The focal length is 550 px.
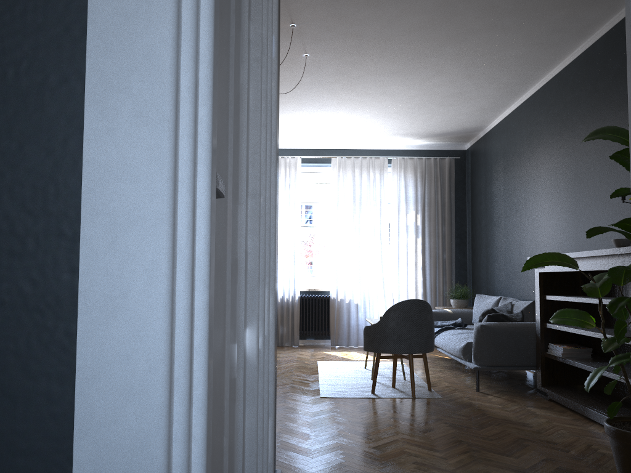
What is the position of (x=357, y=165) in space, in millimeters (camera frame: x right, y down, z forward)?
(625, -1182, 8085)

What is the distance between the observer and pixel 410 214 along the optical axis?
8.01 meters

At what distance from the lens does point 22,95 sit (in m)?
0.50

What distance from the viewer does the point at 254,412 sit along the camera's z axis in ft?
4.53

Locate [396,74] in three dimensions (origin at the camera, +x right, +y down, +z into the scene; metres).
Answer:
(0.80, -1.69, 5.40)

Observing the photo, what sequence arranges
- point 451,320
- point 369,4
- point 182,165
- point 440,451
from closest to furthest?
point 182,165 → point 440,451 → point 369,4 → point 451,320

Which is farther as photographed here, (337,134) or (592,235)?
(337,134)

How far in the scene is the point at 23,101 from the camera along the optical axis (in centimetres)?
50

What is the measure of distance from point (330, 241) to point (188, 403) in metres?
7.55

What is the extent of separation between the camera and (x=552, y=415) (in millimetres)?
3928

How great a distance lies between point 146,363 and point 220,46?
0.85m

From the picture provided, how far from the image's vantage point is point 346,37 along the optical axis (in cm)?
459

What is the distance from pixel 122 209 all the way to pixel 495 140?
7072mm

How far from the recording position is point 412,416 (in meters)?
3.87

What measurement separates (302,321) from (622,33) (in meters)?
5.44

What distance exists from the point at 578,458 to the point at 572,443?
0.28 meters

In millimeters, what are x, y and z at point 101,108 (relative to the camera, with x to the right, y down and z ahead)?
(-185, -119, 473)

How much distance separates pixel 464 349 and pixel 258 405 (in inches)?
156

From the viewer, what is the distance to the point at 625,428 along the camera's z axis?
2.55 meters

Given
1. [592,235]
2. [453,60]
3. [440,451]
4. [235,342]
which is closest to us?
[235,342]

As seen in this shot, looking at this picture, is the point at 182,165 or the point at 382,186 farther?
the point at 382,186

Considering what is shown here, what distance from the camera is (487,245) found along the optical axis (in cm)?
726

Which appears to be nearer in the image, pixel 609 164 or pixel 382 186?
pixel 609 164
